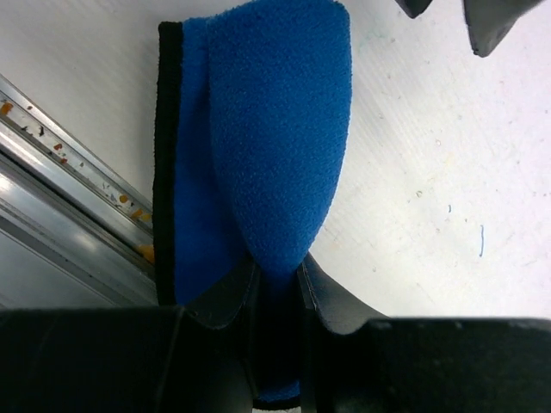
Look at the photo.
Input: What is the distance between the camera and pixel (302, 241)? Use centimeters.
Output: 11.5 centimeters
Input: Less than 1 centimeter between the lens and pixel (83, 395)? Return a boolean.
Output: false
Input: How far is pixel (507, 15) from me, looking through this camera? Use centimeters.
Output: 9.2 centimeters
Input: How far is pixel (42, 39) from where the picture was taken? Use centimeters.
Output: 13.1 centimeters
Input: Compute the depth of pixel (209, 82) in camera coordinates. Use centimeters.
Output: 12.3 centimeters
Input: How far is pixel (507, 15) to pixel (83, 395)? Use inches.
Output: 4.9 inches
